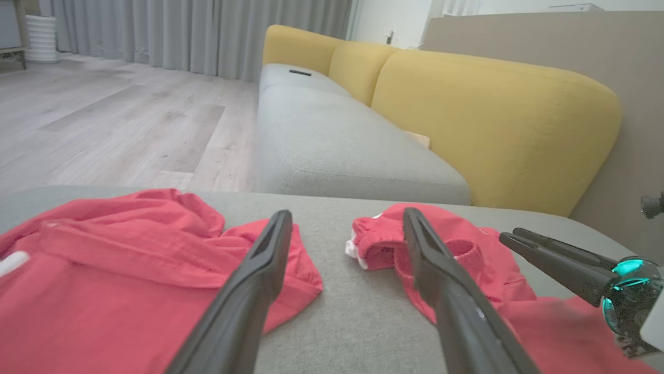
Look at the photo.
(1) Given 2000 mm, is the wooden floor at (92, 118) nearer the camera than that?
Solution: Yes.
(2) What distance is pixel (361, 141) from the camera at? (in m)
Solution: Close to 0.803 m.
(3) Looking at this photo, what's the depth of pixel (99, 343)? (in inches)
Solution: 6.6 in from the camera.
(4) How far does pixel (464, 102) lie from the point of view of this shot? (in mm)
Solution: Close to 915 mm.
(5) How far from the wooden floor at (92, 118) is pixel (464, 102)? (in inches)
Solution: It comes to 70.8 in.
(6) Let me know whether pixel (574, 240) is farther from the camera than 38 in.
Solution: No.
